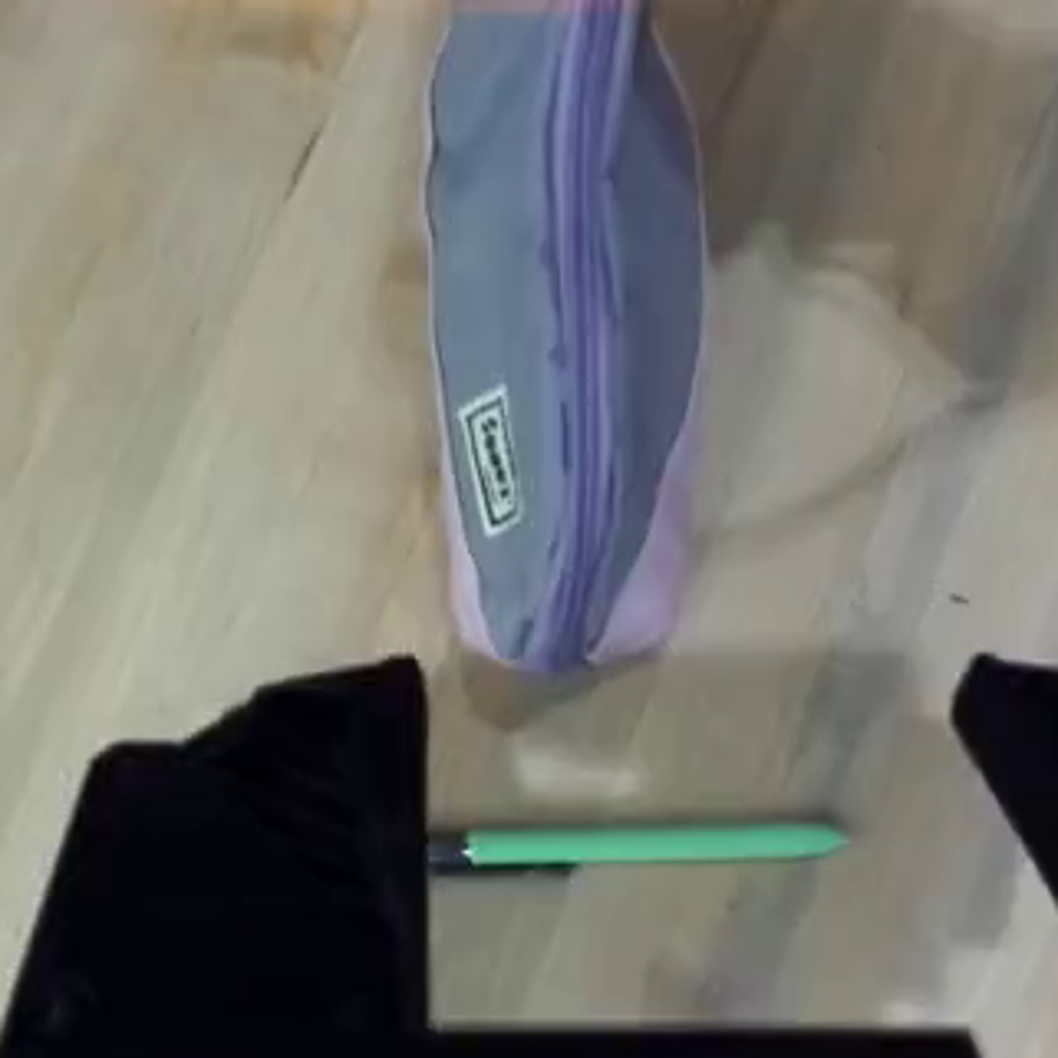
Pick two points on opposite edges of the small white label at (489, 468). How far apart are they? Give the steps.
True size ≈ 3.9 cm
Edge pixels: (480, 395), (498, 529)
Size in the image = sqrt((498 - 480)^2 + (529 - 395)^2) = 135 px
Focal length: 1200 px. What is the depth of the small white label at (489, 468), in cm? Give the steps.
Distance = focal length * true size / size in the image = 1200 * 3.9 / 135 = 34.7 cm
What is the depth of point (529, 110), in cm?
32.3
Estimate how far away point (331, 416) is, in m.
0.414
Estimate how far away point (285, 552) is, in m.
0.410
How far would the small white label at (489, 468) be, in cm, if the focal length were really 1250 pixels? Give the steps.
Distance = focal length * true size / size in the image = 1250 * 3.9 / 135 = 36.1 cm
